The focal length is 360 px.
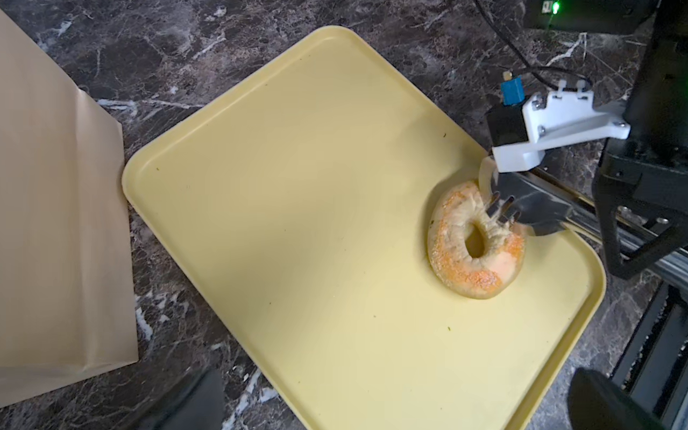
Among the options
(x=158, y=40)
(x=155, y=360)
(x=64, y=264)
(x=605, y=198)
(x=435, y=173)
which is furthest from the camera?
(x=158, y=40)

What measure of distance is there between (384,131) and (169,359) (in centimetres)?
26.4

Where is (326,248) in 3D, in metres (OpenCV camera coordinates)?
(-0.013, 0.027, 0.335)

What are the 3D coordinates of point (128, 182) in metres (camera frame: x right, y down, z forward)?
(-0.186, -0.029, 0.347)

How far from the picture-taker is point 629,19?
0.528 feet

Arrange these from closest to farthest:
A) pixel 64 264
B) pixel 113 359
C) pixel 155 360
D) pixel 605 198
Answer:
pixel 605 198 < pixel 64 264 < pixel 113 359 < pixel 155 360

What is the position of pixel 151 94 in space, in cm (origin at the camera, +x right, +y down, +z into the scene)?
(-19.3, -11.6, 39.2)

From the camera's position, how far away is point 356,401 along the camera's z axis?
0.296 m

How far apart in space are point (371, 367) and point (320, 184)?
0.158 meters

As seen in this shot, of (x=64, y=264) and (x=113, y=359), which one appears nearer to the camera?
(x=64, y=264)

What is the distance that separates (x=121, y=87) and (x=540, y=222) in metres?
0.419

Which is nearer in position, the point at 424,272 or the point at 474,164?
the point at 424,272

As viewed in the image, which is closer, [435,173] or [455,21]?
[435,173]

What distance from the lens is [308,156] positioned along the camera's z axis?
0.364 m

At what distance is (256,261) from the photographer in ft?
1.086

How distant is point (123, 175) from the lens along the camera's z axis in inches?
13.62

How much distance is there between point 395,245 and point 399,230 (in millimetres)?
15

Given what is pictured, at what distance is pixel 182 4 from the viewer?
42.9 centimetres

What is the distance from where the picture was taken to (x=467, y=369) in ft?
0.990

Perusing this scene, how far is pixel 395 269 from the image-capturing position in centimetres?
32.9

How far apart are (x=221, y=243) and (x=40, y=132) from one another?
0.140m

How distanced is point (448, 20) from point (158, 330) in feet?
1.431

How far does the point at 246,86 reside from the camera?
0.380 metres
